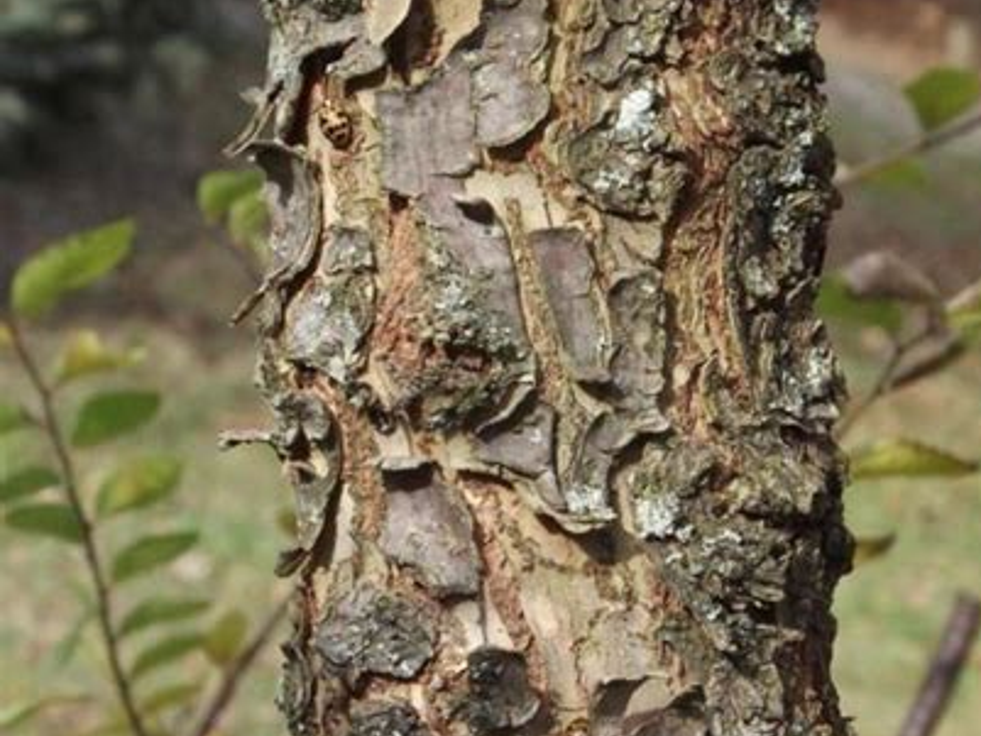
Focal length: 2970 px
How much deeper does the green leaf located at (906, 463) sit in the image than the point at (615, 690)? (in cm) The green leaf located at (906, 463) sits 14.7cm further back.
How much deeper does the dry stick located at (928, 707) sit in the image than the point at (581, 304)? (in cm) The dry stick located at (928, 707) sits 16.2cm further back.
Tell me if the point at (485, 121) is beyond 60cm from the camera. nope
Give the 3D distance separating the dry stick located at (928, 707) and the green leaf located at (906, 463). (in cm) Roughly 5.2cm in a straight line.
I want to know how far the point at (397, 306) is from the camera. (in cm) Close to 43.2cm.
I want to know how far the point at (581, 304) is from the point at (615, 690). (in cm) Approximately 5.6cm.
